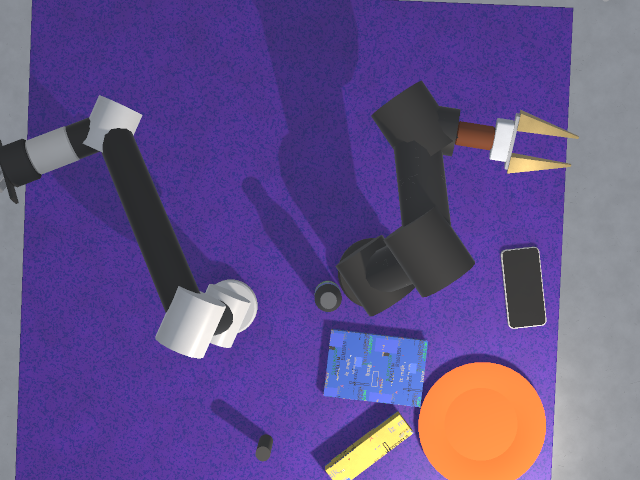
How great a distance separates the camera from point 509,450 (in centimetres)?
157.3

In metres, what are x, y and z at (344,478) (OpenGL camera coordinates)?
(0.048, -0.470, -1.541)

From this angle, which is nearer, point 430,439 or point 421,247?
point 421,247

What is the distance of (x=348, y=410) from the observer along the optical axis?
157.6 cm

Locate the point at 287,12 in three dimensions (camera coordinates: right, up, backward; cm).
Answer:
(-6.5, 45.5, -156.2)

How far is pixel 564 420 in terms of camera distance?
2244 mm

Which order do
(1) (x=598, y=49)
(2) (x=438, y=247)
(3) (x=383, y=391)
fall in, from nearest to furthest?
(2) (x=438, y=247) < (3) (x=383, y=391) < (1) (x=598, y=49)

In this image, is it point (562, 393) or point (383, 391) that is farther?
point (562, 393)

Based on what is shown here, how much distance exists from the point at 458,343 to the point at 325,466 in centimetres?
36.3

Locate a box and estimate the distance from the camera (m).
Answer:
(369, 448), 1.540 m

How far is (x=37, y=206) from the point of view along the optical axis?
1.569m

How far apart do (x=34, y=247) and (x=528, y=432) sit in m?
1.058

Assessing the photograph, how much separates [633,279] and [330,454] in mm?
1141

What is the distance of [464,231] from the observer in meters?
1.570

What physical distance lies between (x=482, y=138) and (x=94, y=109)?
66.6 centimetres

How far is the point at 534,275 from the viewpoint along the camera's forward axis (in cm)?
156.4

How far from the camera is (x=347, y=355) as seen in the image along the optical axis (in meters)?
1.556

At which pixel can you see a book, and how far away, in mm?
(375, 368), 1556 mm

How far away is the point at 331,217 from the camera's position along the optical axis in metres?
1.570
